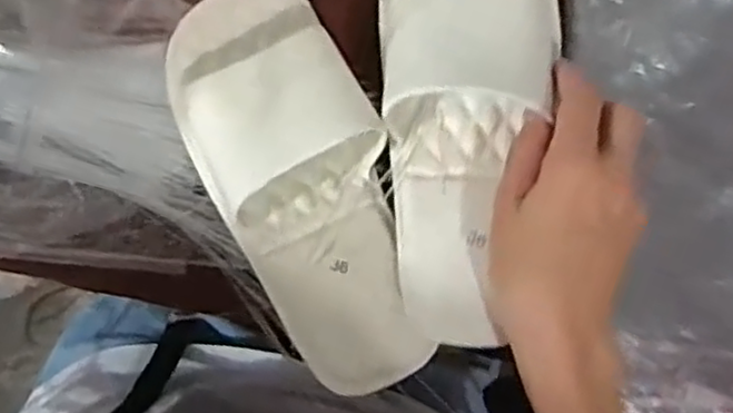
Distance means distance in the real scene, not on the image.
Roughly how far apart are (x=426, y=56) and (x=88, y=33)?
0.619 ft

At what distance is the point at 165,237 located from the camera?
0.428 meters

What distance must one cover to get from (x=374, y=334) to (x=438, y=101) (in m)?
0.134

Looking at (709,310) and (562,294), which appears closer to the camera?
(562,294)

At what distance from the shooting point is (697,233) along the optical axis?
46.6cm

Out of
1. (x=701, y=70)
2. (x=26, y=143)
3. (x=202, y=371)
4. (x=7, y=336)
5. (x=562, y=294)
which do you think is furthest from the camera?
(x=7, y=336)

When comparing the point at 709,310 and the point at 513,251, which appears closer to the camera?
the point at 513,251

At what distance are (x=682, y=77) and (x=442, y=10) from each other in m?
0.158

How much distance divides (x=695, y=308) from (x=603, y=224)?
132mm

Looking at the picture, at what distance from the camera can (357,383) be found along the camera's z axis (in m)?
0.421

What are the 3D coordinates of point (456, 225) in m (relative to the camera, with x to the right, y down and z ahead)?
(0.049, 0.010, 0.422)

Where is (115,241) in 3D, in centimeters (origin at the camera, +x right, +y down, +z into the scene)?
(-14.4, 2.0, 42.6)

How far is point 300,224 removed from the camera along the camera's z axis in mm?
430

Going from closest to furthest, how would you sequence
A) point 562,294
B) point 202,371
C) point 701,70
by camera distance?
point 562,294, point 701,70, point 202,371

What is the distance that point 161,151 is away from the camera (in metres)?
0.434

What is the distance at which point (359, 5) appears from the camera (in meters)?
0.449

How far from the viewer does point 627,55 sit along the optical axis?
1.544 ft

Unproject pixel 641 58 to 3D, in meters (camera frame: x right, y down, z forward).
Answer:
(0.163, -0.089, 0.469)

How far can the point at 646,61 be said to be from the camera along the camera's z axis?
468 mm

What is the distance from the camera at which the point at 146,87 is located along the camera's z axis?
1.405 ft

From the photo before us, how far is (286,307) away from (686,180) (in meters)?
0.248

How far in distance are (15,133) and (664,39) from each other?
0.386 metres

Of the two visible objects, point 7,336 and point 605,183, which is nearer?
point 605,183
